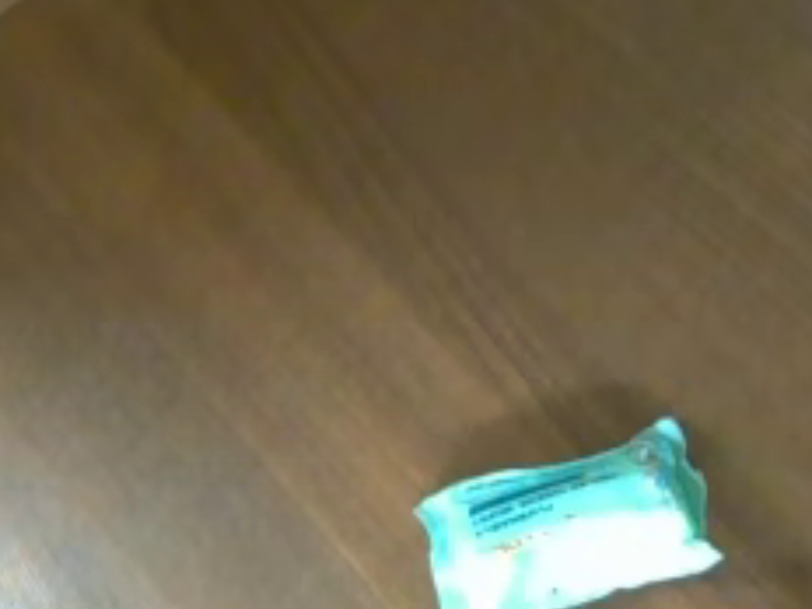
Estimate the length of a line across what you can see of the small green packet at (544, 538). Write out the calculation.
Physical size ≈ 11.6 cm
Edge pixels: (436, 574), (705, 486)
Size in the image = √((705 − 436)² + (574 − 486)²) = 283 px
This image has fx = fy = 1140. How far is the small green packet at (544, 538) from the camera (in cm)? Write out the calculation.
Depth = focal length × physical size / size in the image = 1140 × 11.6 / 283 = 46.7 cm
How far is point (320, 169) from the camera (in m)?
0.576
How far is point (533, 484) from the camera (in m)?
0.464
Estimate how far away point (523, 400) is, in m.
0.517
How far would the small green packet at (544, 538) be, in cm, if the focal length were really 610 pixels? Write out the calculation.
Depth = focal length × physical size / size in the image = 610 × 11.6 / 283 = 25.0 cm
